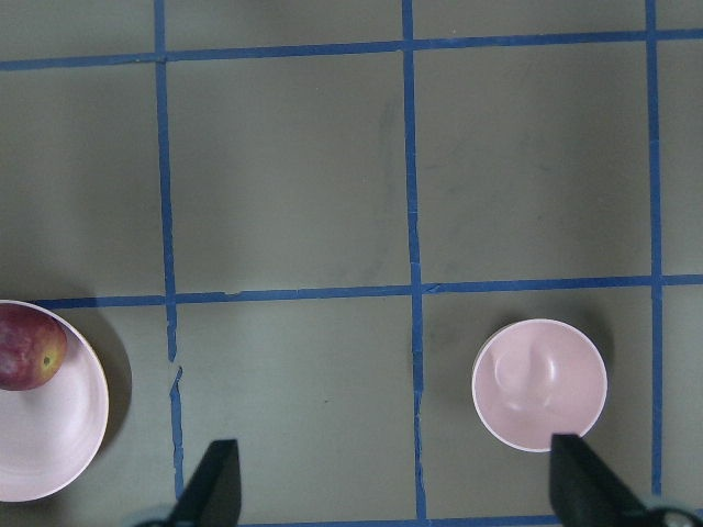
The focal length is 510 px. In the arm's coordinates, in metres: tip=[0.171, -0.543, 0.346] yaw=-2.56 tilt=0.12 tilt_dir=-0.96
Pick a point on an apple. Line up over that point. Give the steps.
Apple: pixel (33, 337)
Spot straight below the gripper: (371, 330)
Offset right in the picture ~ -0.298 m
Offset up in the picture ~ 0.008 m
Picture right, in the arm's axes = (cos(yaw), sin(yaw)) = (cos(-2.56), sin(-2.56)) = (-0.836, -0.549)
Picture up, in the arm's axes = (-sin(yaw), cos(yaw)) = (0.549, -0.836)
Move = offset right * picture right + offset up * picture up = -0.298 * (-0.836, -0.549) + 0.008 * (0.549, -0.836) = (0.254, 0.157) m
Goal = tip + move = (0.171, -0.543) + (0.254, 0.157) = (0.425, -0.386) m
Length of the move = sqrt(0.254**2 + 0.157**2) = 0.299 m
Already lined up (within 0.02 m)? 0.299 >= 0.02, so no
